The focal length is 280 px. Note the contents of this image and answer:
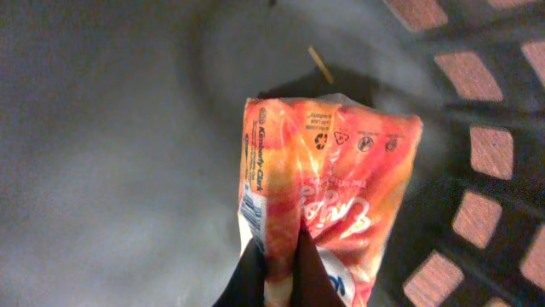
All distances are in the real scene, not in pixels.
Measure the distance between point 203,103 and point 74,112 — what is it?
0.04m

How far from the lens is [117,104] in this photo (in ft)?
0.28

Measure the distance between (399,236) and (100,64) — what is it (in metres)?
0.12

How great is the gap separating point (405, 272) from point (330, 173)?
0.06 metres

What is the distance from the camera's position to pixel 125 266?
0.10m

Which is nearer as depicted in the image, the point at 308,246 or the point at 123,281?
the point at 308,246

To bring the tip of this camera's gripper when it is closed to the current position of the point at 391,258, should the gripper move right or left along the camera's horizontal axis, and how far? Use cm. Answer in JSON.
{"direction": "right", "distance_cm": 4.7}

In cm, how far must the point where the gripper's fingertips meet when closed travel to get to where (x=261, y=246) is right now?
1.7

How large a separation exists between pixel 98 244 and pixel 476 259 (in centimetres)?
12.9

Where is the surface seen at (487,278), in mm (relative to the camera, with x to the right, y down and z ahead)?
(67, 39, 86)

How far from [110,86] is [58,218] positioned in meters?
0.05

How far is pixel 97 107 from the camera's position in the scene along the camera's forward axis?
0.279 ft

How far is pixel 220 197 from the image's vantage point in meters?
0.10

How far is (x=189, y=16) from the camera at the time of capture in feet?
0.27

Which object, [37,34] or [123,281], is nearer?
[37,34]

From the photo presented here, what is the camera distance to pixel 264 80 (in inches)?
3.61

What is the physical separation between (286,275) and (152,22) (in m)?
0.08

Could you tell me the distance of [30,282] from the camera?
9.6 centimetres

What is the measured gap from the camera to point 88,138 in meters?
0.09

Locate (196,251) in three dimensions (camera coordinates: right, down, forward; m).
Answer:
(-0.029, 0.036, 0.104)

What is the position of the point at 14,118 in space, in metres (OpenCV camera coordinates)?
(-0.077, -0.011, 0.081)

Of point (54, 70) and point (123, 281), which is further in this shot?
point (123, 281)

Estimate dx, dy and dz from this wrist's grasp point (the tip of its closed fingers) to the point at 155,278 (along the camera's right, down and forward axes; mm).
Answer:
(-44, 13, 9)

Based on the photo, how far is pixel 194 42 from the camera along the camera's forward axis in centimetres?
8.5
